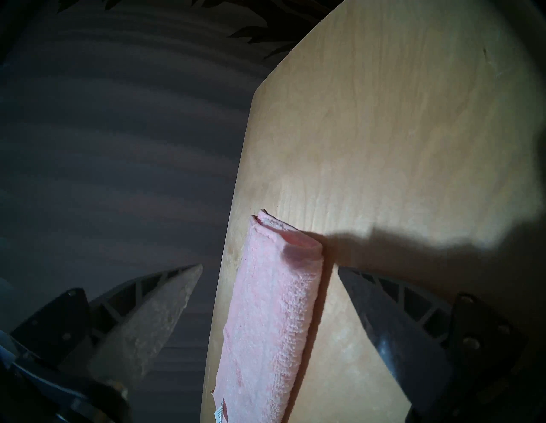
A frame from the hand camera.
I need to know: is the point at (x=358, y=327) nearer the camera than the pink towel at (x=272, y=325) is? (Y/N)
Y
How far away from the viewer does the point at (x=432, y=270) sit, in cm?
~7.9 cm
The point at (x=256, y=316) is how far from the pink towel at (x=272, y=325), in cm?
~4.1 cm
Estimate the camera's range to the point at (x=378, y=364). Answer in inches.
~3.5 in
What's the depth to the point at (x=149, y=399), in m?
~0.966 m
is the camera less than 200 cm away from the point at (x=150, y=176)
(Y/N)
Y
